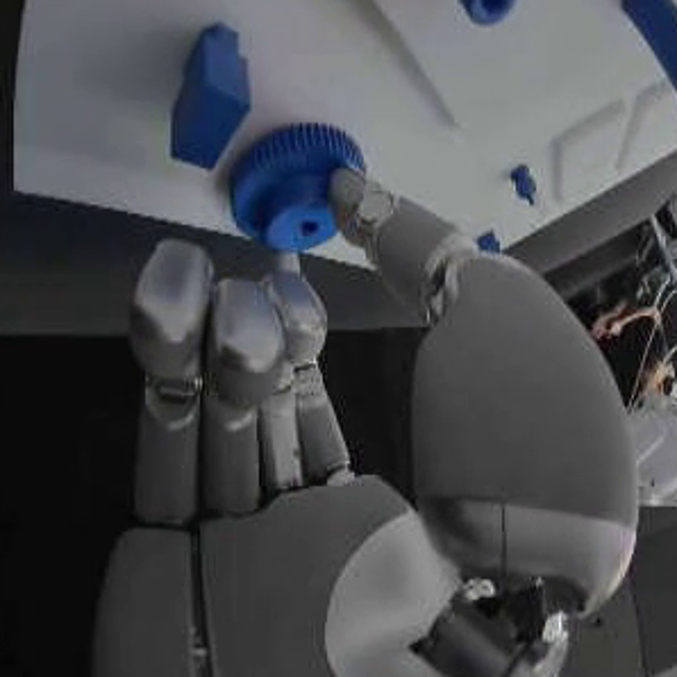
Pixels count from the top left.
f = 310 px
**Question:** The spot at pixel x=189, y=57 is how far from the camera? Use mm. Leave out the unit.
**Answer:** 65

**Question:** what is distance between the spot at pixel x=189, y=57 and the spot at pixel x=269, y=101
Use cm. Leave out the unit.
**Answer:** 3.0

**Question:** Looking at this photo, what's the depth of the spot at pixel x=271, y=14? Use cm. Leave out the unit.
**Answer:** 6.3

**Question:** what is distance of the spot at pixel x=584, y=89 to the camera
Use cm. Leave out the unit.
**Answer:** 10.2

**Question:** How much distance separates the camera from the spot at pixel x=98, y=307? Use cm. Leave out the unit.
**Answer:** 18.2

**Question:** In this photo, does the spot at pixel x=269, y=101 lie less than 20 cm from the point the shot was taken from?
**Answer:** yes

